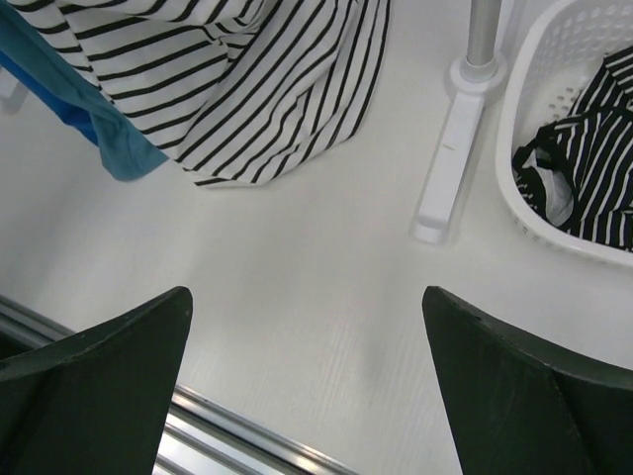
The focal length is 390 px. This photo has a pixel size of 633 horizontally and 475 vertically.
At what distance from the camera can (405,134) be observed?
0.418 metres

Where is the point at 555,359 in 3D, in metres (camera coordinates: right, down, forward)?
(0.050, 0.025, 0.081)

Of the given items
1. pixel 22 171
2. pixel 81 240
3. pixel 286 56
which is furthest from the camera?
pixel 22 171

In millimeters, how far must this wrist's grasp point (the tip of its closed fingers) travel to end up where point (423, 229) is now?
245

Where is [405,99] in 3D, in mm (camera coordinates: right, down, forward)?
(99, -157, 430)

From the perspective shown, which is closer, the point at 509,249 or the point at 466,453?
the point at 466,453

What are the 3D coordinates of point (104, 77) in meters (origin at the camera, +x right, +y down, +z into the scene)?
(-0.183, -0.141, 0.330)

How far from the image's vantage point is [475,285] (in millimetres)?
363

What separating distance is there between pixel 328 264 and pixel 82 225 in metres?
0.326

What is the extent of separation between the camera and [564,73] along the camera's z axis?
1.256 feet

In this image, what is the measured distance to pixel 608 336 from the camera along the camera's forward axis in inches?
12.88

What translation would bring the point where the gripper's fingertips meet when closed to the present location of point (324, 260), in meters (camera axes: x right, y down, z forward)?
(0.012, 0.000, 0.254)

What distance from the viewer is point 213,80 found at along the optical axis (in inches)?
15.71

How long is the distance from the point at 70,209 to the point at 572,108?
0.591 meters

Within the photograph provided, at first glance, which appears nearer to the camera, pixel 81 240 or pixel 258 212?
pixel 258 212

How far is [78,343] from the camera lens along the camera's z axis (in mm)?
88

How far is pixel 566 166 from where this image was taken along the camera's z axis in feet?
1.090

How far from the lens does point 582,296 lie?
0.339 meters

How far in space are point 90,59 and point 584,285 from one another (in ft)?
1.527

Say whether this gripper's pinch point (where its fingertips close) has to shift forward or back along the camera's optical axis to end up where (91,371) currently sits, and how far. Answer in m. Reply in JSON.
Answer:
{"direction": "back", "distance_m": 0.067}

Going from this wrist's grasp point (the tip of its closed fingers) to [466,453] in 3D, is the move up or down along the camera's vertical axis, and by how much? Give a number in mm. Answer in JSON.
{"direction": "down", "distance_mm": 41}

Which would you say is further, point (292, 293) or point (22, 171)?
point (22, 171)

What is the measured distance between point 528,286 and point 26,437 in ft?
1.235

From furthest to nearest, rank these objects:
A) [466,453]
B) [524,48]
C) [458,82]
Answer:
[458,82]
[524,48]
[466,453]

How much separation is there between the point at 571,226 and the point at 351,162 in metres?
0.216

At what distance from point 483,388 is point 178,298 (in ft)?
0.324

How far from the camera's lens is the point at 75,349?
0.276ft
